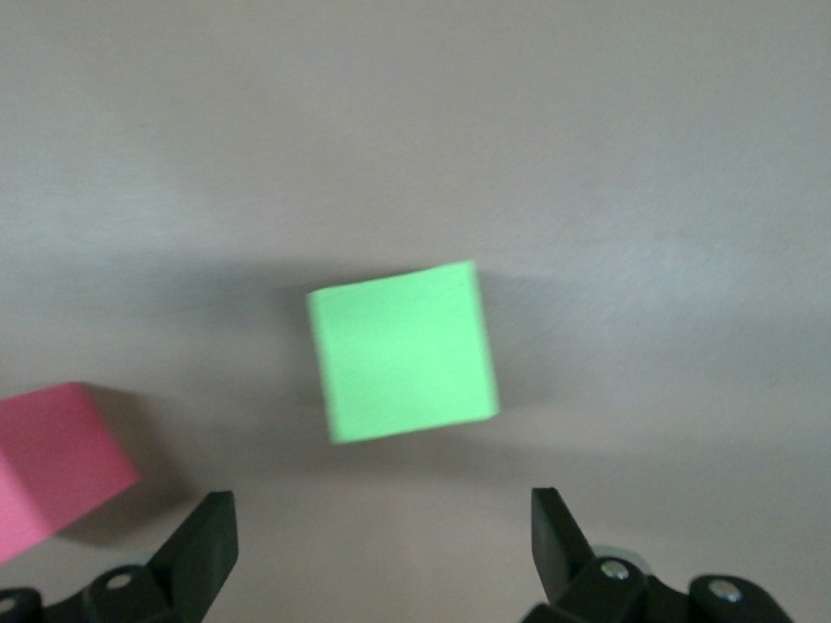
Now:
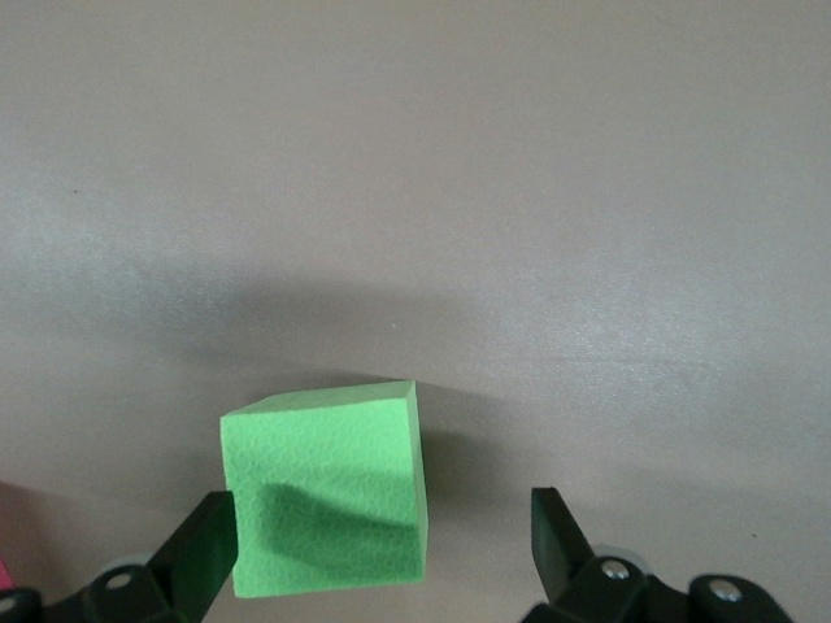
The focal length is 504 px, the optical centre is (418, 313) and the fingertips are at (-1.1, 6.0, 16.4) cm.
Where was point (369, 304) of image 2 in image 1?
[417, 201]
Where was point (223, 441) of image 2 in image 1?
[317, 313]
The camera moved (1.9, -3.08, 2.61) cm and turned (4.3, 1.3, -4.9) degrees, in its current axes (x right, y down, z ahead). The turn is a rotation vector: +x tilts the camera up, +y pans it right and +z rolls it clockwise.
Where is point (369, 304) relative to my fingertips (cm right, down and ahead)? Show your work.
Match in image 1: (417, 201)
Lens distortion: small
Corrected for the turn = (417, 201) rotated by (-4.3, -1.3, 4.9) degrees = (414, 240)
Parallax in y = 240 − 304 = -64 px
Pixels from centre = 240 − 313 = -73 px
Depth = (focal length × move down − pixels from centre × move ahead) ÷ parallax = (504 × (-3.08) − (-73) × 2.61) ÷ (-64) = (-1552.32 − (-190.53)) ÷ (-64) = -1361.79 ÷ (-64) = 21.3 cm
Right of the camera = (x − centre x) × depth ÷ focal length = (369 − 418) × 21.3 ÷ 504 = -2.1 cm
Down from the camera = (y − centre y) × depth ÷ focal length = (304 − 313) × 21.3 ÷ 504 = -0.4 cm
Offset = (right, down, depth) − fingertips = (-2.1, -0.4, 21.3) − (-1.1, 6.0, 16.4) = (-1.0, -6.4, 4.9) cm
Between the fingers? no
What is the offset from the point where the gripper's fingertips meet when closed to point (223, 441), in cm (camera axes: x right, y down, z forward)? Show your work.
Match in image 1: (317, 313)
Lens distortion: small
Corrected for the turn = (317, 313) rotated by (-4.3, -1.3, 4.9) degrees = (304, 342)
Parallax in y = 342 − 441 = -99 px
Pixels from centre = 342 − 313 = 29 px
Depth = (focal length × move down − pixels from centre × move ahead) ÷ parallax = (504 × (-3.08) − 29 × 2.61) ÷ (-99) = (-1552.32 − 75.69) ÷ (-99) = -1628.01 ÷ (-99) = 16.4 cm
Right of the camera = (x − centre x) × depth ÷ focal length = (223 − 418) × 16.4 ÷ 504 = -6.3 cm
Down from the camera = (y − centre y) × depth ÷ focal length = (441 − 313) × 16.4 ÷ 504 = 4.2 cm
Offset = (right, down, depth) − fingertips = (-6.3, 4.2, 16.4) − (-1.1, 6.0, 16.4) = (-5.2, -1.8, 0.0) cm
Between the fingers? no
